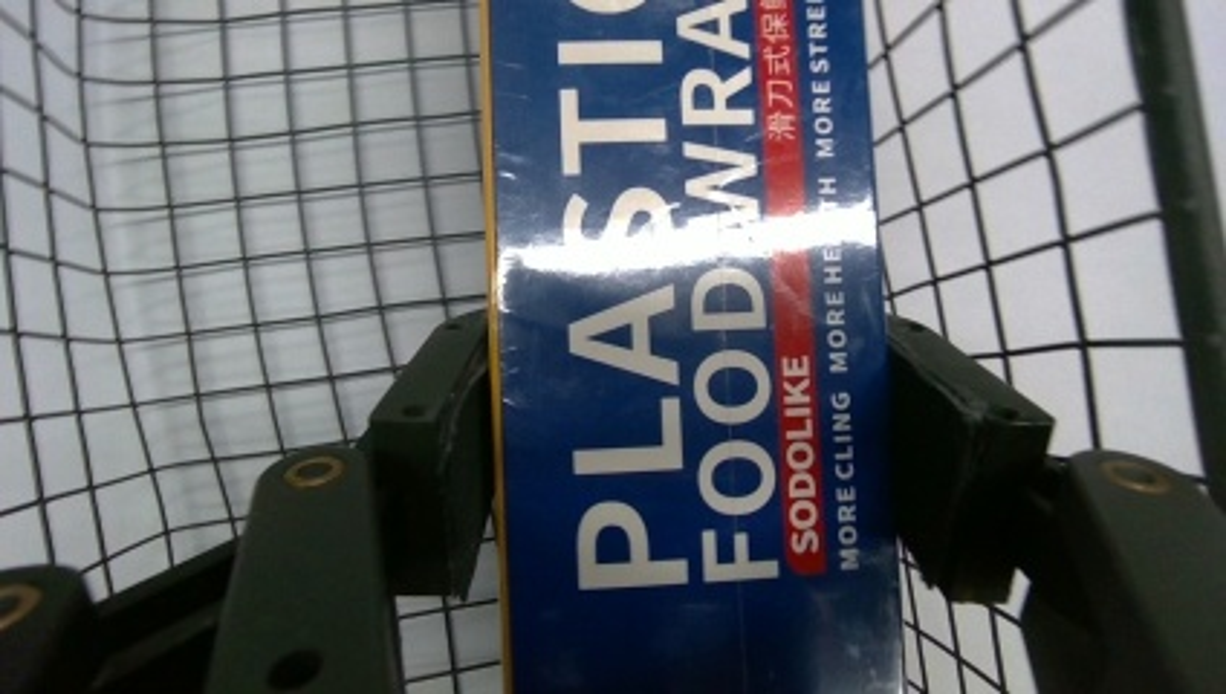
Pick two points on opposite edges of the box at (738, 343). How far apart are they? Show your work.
Actual size ≈ 4.7 cm
Opposite edges: (496, 353), (884, 338)
Apparent size = sqrt((884 - 496)^2 + (353 - 338)^2) = 388 px
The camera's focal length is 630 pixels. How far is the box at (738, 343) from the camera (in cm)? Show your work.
Distance from the camera = focal length * actual size / apparent size = 630 * 4.7 / 388 = 7.6 cm
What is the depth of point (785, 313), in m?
0.076
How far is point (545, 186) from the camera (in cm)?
7.6
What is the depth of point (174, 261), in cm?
13.8
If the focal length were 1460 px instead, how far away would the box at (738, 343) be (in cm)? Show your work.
Distance from the camera = focal length * actual size / apparent size = 1460 * 4.7 / 388 = 17.7 cm
